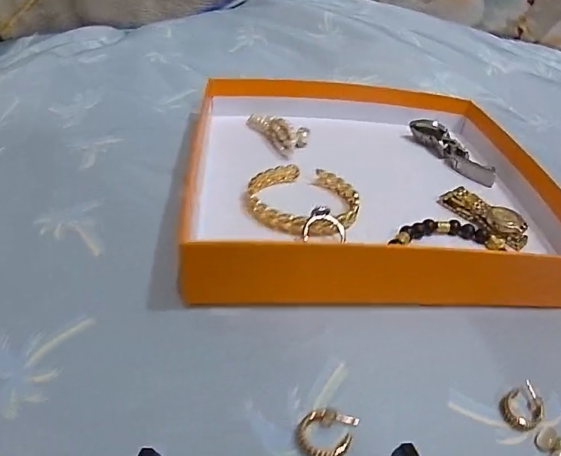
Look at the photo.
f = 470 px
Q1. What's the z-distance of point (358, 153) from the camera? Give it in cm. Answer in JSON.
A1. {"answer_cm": 30.9}

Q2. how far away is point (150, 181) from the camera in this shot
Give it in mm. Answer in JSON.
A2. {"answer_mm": 266}

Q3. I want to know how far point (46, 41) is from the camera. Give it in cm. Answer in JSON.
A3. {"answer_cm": 46.8}

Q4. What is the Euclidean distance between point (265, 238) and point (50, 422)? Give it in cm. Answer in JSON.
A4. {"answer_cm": 12.9}

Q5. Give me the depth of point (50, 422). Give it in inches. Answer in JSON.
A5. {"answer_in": 5.3}

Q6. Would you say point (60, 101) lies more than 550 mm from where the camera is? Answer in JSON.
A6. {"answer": false}

